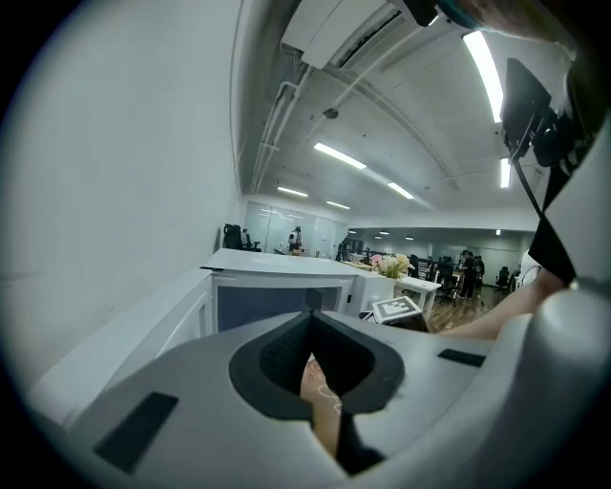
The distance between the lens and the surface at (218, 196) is 153.4 cm.
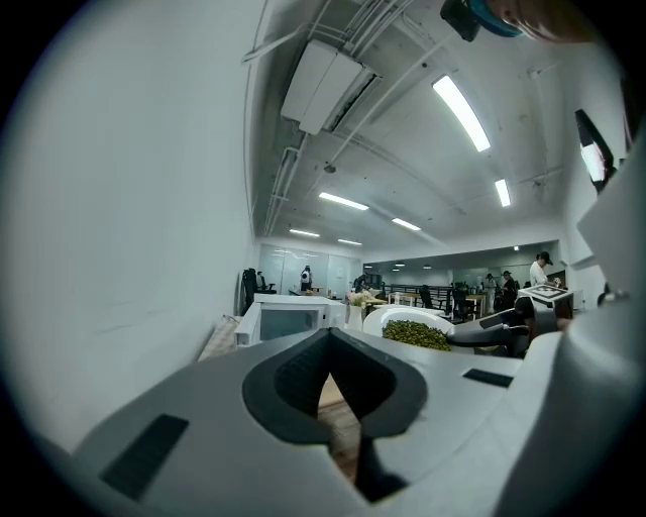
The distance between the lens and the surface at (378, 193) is 384.2 cm.
